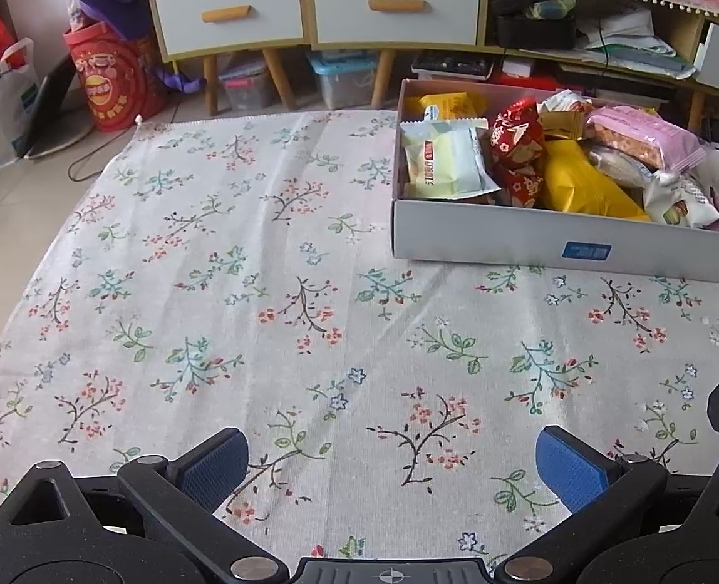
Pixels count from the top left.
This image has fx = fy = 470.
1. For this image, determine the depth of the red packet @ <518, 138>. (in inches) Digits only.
11.2
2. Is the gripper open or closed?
It is open.
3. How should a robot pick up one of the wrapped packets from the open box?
Grip it gently by its sides and lift straight up so the contents aren't crushed.
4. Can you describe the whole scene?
A gripper with blue pads reaches over a surface covered by a pale cloth with a floral print. An open box full of colourful wrapped packets sits at the right. Behind it are white drawers on wooden legs, with a red bucket off to the left.
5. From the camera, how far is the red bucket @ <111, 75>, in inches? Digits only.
42.7
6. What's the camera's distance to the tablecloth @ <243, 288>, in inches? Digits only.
11.7
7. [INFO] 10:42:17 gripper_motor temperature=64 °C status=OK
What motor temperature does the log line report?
64 °C
